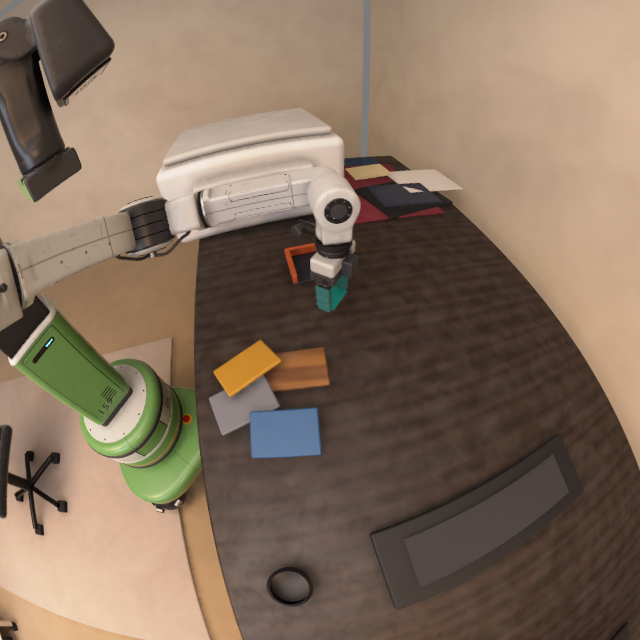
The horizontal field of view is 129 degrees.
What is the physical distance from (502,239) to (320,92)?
1820 mm

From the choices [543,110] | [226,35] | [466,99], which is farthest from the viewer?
[226,35]

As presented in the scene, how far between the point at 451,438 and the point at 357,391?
0.700ft

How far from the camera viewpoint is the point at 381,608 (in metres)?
0.29

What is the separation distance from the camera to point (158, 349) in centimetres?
151.4

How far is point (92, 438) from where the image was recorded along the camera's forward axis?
2.331 ft

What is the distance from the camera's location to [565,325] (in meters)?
0.82

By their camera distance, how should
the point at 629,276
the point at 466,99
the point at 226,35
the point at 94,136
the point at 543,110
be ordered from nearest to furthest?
the point at 629,276, the point at 543,110, the point at 466,99, the point at 226,35, the point at 94,136

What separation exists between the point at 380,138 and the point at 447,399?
2.08m

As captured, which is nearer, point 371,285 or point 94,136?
point 371,285

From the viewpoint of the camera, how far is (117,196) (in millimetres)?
1914

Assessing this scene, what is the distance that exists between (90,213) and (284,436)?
277.1 cm

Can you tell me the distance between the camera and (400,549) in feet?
1.14

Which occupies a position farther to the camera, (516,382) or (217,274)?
(217,274)

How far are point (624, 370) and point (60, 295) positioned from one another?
3786mm

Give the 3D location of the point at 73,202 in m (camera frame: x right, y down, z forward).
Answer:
(-2.242, -1.069, 1.748)

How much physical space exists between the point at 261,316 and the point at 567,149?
1148 millimetres

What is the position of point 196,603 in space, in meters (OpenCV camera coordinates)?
(-0.524, 1.203, 0.694)

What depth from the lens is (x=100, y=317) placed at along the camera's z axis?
171.8 cm

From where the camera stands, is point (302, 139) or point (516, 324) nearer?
point (516, 324)

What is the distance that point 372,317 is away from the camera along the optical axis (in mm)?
669

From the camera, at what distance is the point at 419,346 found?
0.61 m

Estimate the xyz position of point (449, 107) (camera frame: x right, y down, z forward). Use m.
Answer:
(0.660, -1.084, 1.065)
